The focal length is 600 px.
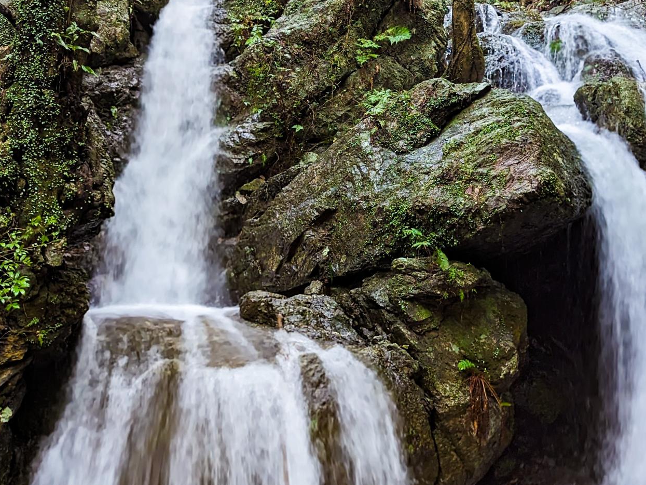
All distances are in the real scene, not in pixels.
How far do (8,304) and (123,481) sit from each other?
1.78m

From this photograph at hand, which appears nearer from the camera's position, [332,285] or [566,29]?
[332,285]

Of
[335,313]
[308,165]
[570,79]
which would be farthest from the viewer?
[570,79]

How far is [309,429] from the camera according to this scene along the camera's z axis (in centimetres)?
535

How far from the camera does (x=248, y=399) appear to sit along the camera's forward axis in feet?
17.6

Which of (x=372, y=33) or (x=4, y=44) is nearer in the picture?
(x=4, y=44)

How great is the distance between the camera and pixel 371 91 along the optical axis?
8829mm

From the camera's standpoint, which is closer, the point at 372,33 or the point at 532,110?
the point at 532,110

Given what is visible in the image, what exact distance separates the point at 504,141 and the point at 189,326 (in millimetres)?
4029

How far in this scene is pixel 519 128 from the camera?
21.7ft

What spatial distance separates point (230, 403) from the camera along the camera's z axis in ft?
17.6

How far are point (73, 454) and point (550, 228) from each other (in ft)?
17.3

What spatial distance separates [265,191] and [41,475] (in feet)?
15.0

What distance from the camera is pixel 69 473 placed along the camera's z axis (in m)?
5.36

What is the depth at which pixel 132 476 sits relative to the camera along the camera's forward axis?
204 inches

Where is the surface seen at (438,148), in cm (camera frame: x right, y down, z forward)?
(140, -112, 711)

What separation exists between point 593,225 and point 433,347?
9.08ft

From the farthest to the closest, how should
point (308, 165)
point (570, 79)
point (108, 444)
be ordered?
1. point (570, 79)
2. point (308, 165)
3. point (108, 444)

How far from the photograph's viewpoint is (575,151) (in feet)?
22.6

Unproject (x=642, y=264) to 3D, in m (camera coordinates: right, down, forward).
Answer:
(3.79, 0.25, 6.71)

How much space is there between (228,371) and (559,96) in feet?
22.9

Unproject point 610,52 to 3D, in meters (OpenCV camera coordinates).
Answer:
(4.96, -3.27, 9.96)

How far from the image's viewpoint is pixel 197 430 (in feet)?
17.2
